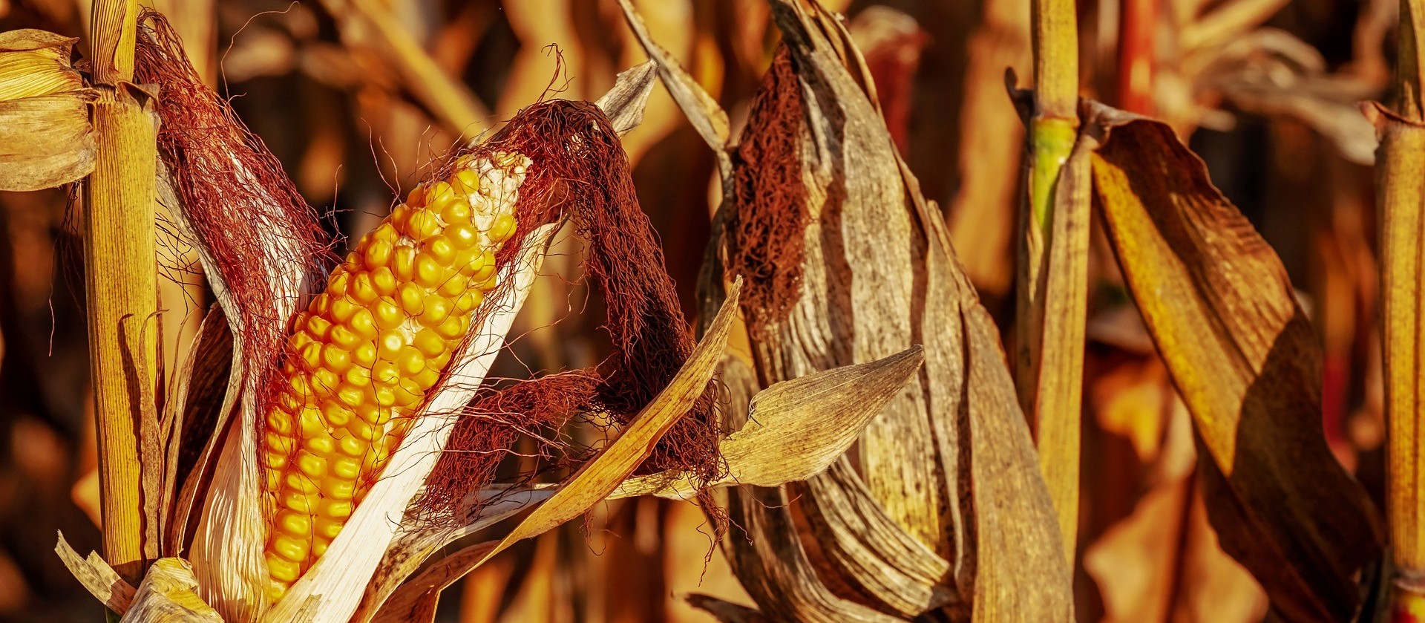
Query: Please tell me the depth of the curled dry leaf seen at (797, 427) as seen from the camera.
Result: 48cm.
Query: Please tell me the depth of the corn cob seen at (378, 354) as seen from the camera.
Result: 44cm.
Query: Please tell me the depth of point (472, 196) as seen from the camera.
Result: 44cm.
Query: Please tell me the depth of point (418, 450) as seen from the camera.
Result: 47cm.
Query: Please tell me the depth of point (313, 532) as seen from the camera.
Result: 45cm.
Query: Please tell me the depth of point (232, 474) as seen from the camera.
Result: 45cm.
